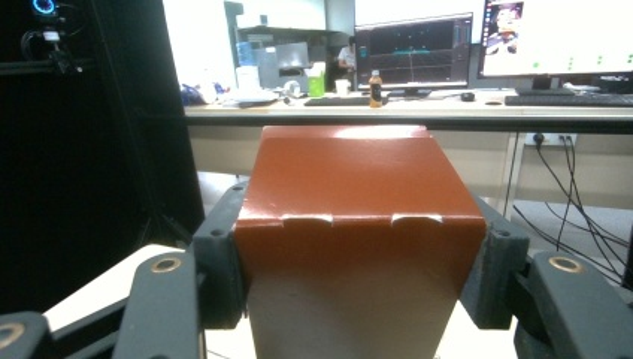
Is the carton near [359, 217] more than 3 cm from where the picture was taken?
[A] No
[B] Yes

B

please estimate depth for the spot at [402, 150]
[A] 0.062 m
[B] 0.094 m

B

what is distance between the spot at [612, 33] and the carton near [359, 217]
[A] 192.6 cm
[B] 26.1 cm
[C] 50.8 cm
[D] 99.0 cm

A

